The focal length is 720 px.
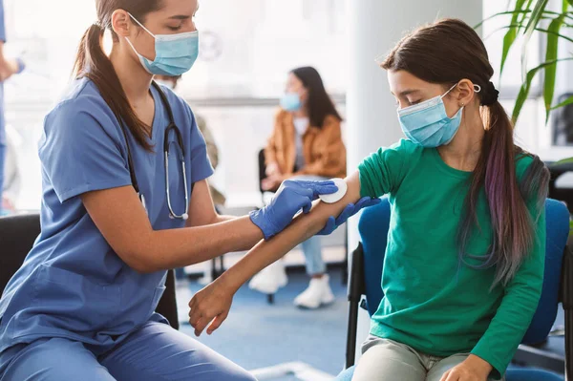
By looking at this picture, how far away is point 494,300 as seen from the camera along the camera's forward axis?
1449 mm

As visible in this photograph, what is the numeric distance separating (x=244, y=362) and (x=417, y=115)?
1.87 metres

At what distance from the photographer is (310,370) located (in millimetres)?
2871

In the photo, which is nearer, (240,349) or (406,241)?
(406,241)

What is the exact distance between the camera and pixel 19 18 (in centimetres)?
451

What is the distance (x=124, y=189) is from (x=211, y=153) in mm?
2793

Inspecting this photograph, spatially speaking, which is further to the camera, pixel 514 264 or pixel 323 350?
pixel 323 350

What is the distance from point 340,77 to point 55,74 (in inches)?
74.8

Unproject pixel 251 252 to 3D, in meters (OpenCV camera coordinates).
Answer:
(-0.07, 0.13, 1.54)

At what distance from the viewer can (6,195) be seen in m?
4.39

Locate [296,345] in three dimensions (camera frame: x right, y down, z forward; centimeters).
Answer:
(5, 71, 331)

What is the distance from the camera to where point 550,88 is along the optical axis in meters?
1.69

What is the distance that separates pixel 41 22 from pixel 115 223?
3.61m

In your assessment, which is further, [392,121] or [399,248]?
[392,121]

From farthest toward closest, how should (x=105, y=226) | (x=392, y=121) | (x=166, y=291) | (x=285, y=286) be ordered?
(x=285, y=286) → (x=392, y=121) → (x=166, y=291) → (x=105, y=226)

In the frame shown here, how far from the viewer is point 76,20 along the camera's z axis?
4574 millimetres

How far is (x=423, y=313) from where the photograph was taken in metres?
1.44

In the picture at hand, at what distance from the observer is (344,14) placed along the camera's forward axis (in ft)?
16.5

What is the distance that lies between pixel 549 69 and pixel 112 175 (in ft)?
3.36

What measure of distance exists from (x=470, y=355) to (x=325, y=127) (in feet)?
10.1

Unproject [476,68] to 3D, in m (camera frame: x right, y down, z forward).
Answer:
(0.39, -0.25, 1.49)

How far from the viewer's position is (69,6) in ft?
14.9

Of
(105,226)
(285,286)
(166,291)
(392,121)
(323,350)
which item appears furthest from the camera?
(285,286)
